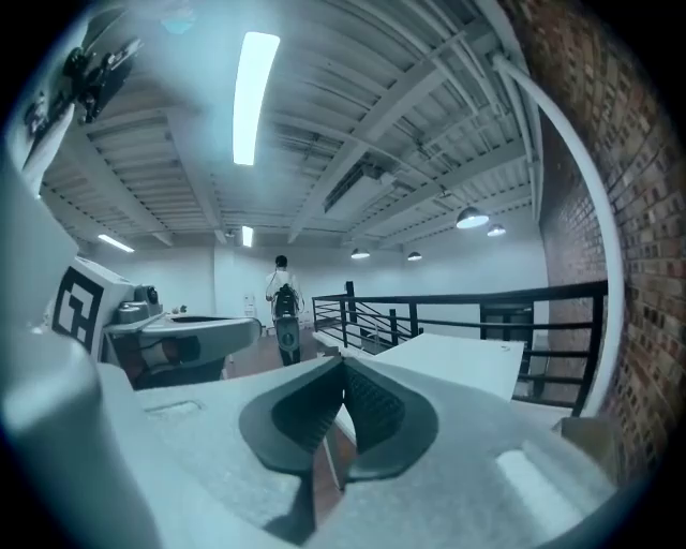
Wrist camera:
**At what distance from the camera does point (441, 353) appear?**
68.6 cm

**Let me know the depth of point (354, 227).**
489.4 cm

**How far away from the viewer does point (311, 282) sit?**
494.7 cm

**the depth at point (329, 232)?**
503.5 cm

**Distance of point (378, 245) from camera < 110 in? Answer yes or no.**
no

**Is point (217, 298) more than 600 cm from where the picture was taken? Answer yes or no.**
no

